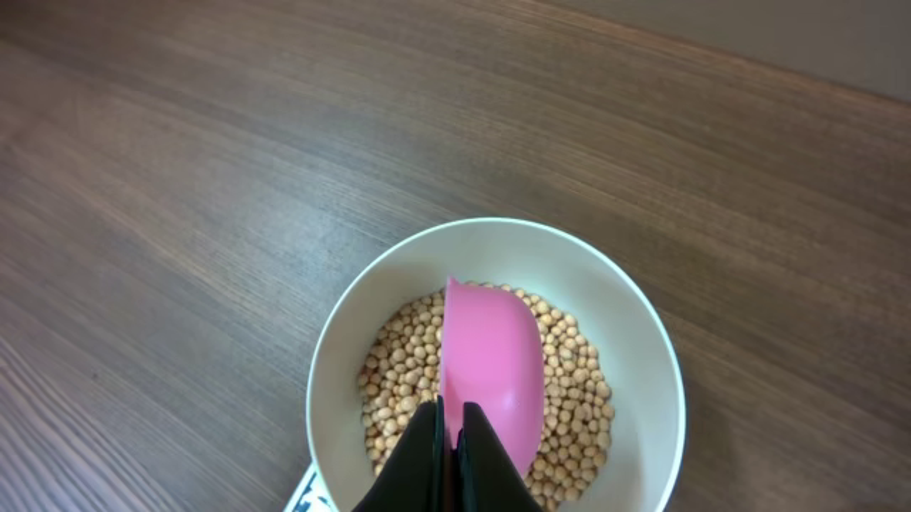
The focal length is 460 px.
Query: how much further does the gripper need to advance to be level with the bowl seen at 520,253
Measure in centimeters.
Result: 16 centimeters in the pointing direction.
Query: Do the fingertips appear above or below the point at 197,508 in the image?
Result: In the image, the fingertips are above the point at 197,508.
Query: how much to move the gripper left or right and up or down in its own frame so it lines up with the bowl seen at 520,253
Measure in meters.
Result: Shift 0.04 meters right and 0.03 meters down.
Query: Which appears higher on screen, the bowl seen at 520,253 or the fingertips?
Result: In the camera image, the bowl seen at 520,253 appears higher than the fingertips.
